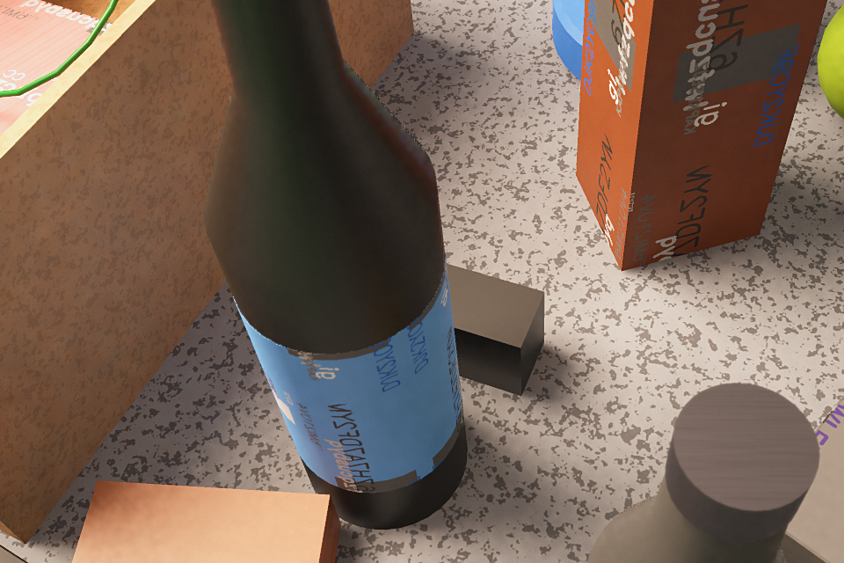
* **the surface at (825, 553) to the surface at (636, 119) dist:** 192 millimeters
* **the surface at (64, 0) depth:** 696 millimeters
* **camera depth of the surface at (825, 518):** 365 millimeters
